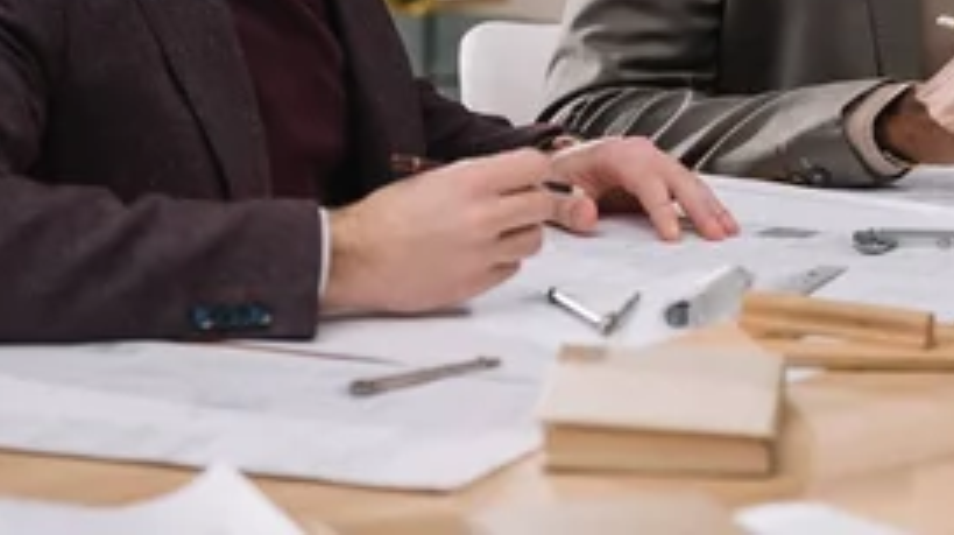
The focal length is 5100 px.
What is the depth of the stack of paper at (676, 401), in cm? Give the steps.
Opposite edges: (540, 402), (784, 408)
True span across the view ≈ 14.4 cm
Span in pixels = √((784 - 540)² + (408 - 402)²) = 244 px
Distance = focal length × true span / span in pixels = 5100 × 14.4 / 244 = 301.0 cm
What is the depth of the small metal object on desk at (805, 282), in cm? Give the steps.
Opposite edges: (759, 291), (844, 268)
True span across the view ≈ 6.2 cm
Span in pixels = √((844 - 759)² + (291 - 268)²) = 88 px
Distance = focal length × true span / span in pixels = 5100 × 6.2 / 88 = 359.3 cm
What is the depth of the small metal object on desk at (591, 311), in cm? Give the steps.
Opposite edges: (544, 296), (639, 302)
True span across the view ≈ 6.5 cm
Span in pixels = √((639 - 544)² + (302 - 296)²) = 95 px
Distance = focal length × true span / span in pixels = 5100 × 6.5 / 95 = 348.9 cm
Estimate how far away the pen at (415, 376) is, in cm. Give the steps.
Opposite edges: (347, 390), (501, 362)
True span across the view ≈ 9.9 cm
Span in pixels = √((501 - 347)² + (390 - 362)²) = 157 px
Distance = focal length × true span / span in pixels = 5100 × 9.9 / 157 = 321.6 cm
